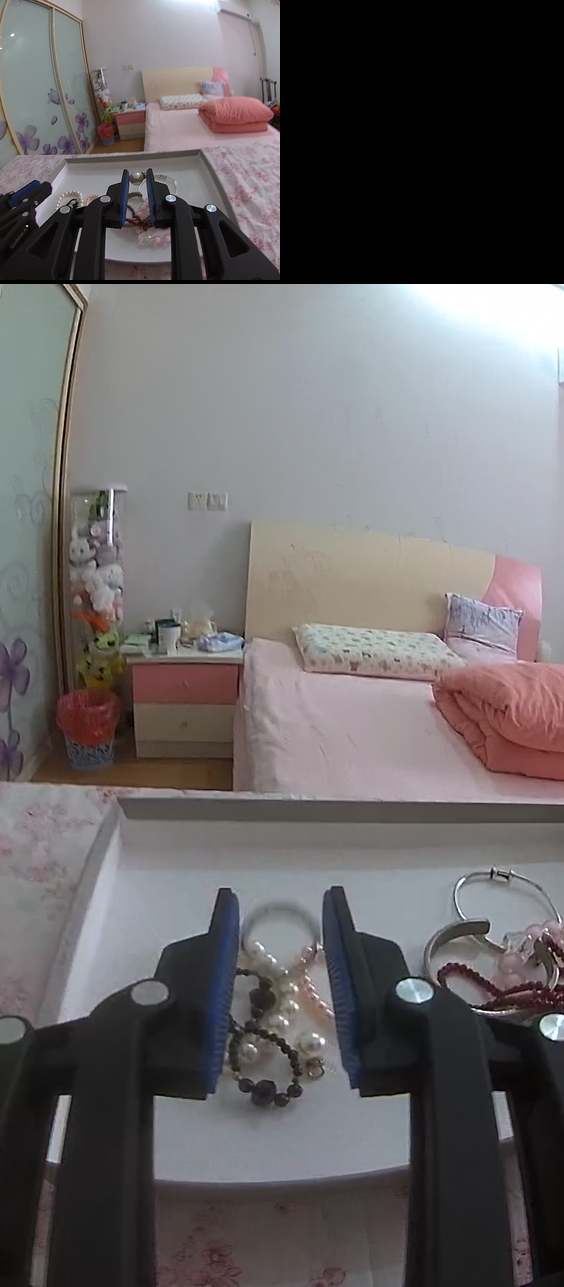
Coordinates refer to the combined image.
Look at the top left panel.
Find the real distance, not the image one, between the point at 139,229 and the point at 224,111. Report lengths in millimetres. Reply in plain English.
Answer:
Between the point at 139,229 and the point at 224,111, the distance is 1062 millimetres.
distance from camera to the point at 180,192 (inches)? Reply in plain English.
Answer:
In this image, the depth of the point at 180,192 is roughly 8.2 inches.
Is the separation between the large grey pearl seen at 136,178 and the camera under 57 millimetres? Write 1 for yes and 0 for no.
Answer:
0
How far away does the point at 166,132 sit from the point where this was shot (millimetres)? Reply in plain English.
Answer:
The estimated depth of the point at 166,132 from the camera is 1122 millimetres.
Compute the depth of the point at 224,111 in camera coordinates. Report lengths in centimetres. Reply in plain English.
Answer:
Seen from the camera, the point at 224,111 lies at a depth of 89.5 centimetres.
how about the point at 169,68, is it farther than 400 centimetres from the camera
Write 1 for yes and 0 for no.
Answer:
0
